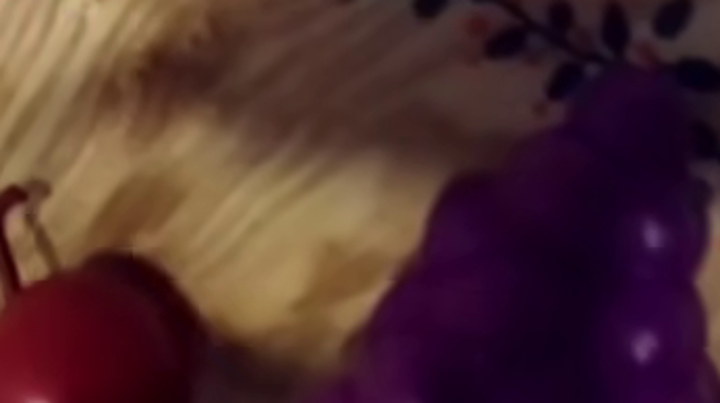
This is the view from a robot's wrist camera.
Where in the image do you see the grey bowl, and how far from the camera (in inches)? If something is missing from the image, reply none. none
Between point (463,131) and point (98,100), what's the distance? Roughly is fine. around 3 inches
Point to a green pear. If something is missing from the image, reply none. none
